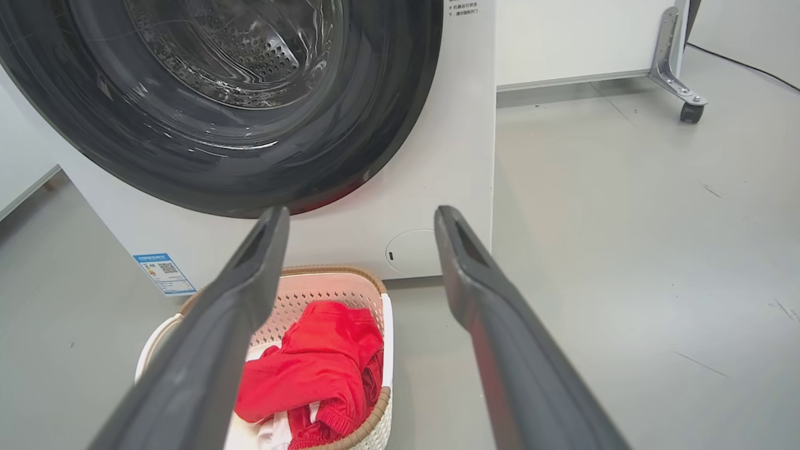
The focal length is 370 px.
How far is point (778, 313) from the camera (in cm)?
47.0
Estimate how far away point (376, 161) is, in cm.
46.8
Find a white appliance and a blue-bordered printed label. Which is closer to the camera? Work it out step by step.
White appliance: at (246, 50), depth ≈ 46.6 cm
Blue-bordered printed label: at (155, 263), depth ≈ 61.9 cm
Compare the depths: 46.6 < 61.9
Answer: white appliance
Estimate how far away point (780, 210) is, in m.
0.599
